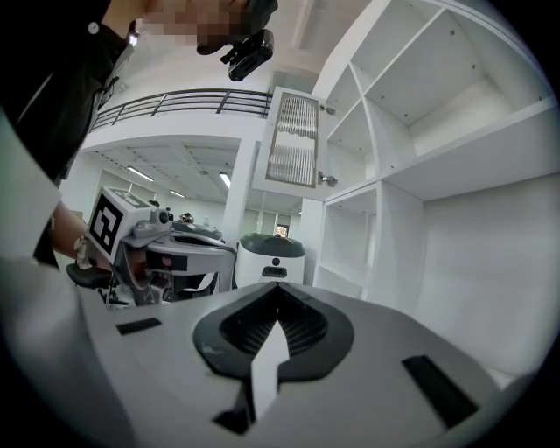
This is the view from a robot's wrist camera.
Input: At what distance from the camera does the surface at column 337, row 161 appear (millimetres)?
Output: 570 millimetres
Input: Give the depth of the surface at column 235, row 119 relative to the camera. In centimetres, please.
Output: 164.5 centimetres
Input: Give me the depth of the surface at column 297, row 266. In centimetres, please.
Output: 90.2 centimetres
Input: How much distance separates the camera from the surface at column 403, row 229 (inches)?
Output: 10.5 inches
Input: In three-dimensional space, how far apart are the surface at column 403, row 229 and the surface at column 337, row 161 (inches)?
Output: 16.9 inches
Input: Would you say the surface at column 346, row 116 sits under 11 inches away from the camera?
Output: No
